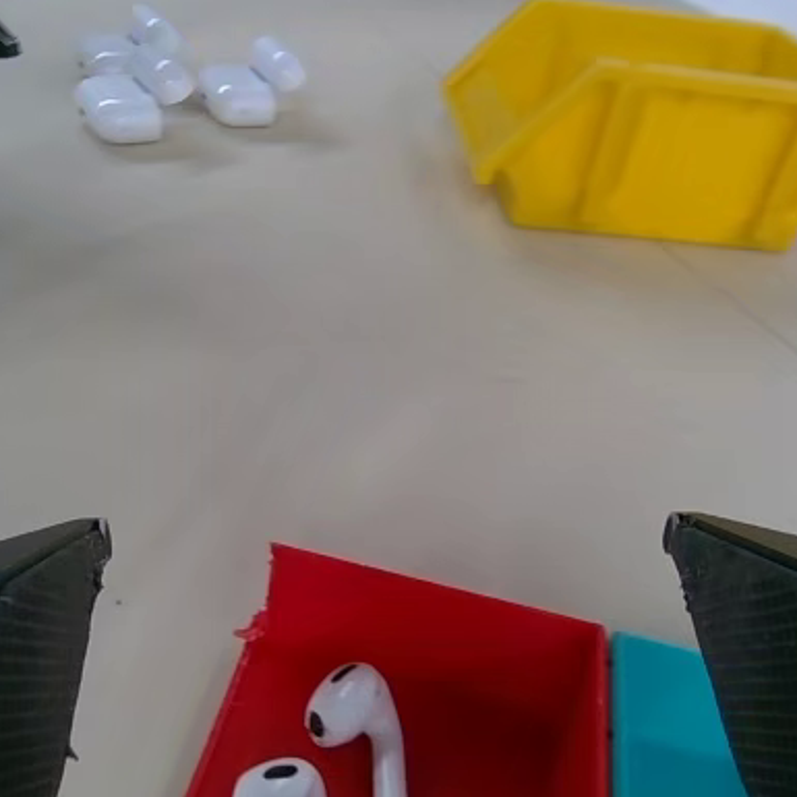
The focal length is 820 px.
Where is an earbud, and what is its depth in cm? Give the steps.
Position in the image: (352, 704)
Edge pixels: (323, 681), (404, 772)
Apparent size = √((404 - 323)² + (772 - 681)²) = 122 px
Physical size ≈ 2.6 cm
Depth = focal length × physical size / apparent size = 820 × 2.6 / 122 = 17.5 cm
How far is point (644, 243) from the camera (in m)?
0.41
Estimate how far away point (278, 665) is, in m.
0.20
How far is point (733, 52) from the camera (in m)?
0.46
